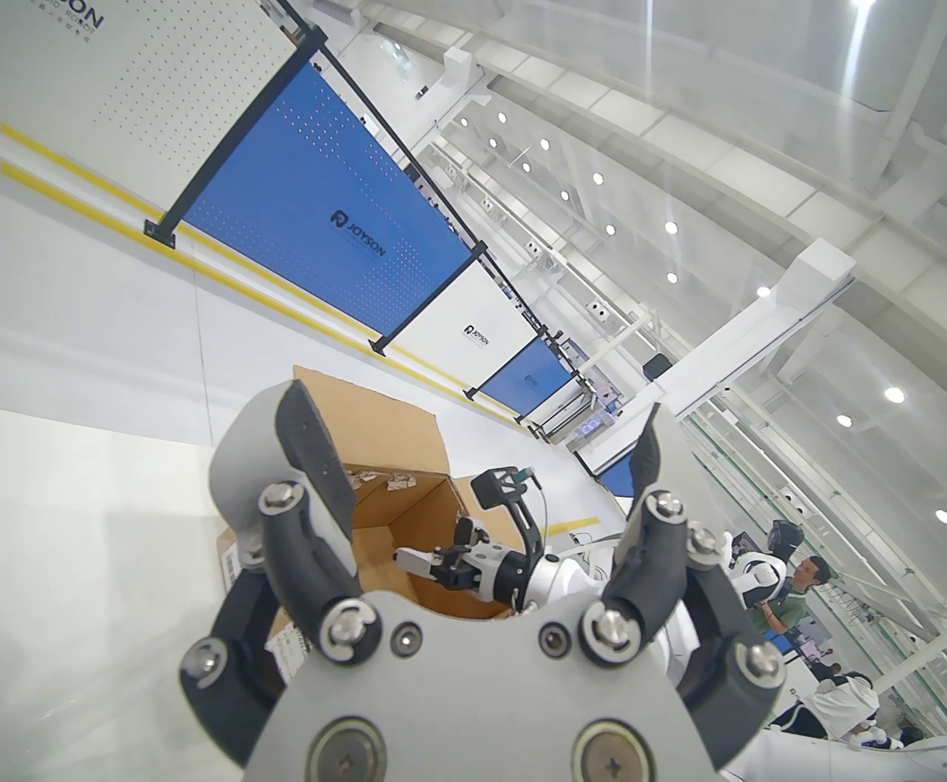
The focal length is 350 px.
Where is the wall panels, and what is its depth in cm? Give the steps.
Position in the image: (326, 215)
Edge pixels: (243, 140), (434, 293)
Apparent span = √((434 - 243)² + (293 - 140)²) = 245 px
True span ≈ 141.0 cm
Depth = focal length · true span / apparent span = 350 · 141.0 / 245 = 201.4 cm
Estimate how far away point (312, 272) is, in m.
2.14
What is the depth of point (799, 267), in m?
5.63
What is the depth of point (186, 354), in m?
1.31
